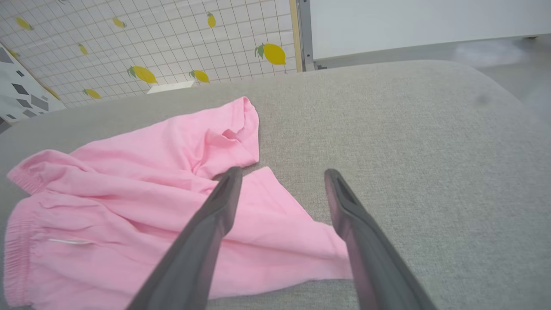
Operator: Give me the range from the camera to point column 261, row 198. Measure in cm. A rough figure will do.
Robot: 20 cm
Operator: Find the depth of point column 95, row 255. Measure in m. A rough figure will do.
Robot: 0.19 m
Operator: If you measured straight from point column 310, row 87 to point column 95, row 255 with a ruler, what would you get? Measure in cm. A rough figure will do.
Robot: 34 cm
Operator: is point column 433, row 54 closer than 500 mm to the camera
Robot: Nope
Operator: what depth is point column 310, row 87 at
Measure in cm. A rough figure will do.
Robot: 34 cm
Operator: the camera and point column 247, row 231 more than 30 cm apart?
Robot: Nope
